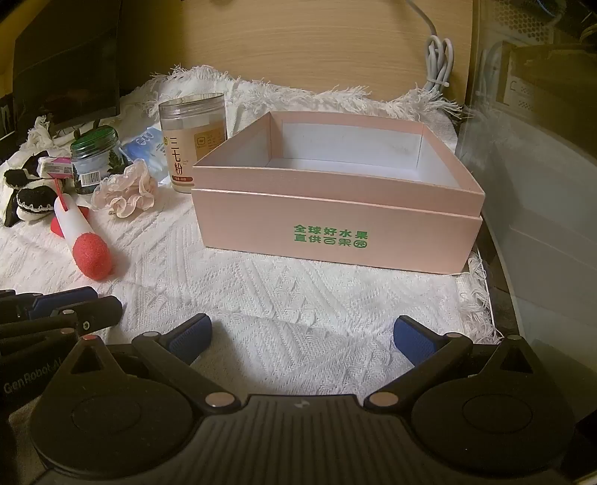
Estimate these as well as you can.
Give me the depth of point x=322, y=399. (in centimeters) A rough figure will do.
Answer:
6 cm
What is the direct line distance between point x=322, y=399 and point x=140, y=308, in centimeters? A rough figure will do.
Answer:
14 cm
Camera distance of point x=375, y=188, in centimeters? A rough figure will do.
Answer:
15 cm
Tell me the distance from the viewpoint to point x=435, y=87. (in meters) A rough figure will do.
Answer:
0.28 m
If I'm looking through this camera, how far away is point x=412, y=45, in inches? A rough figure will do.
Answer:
11 in
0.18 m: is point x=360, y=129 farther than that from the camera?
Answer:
yes
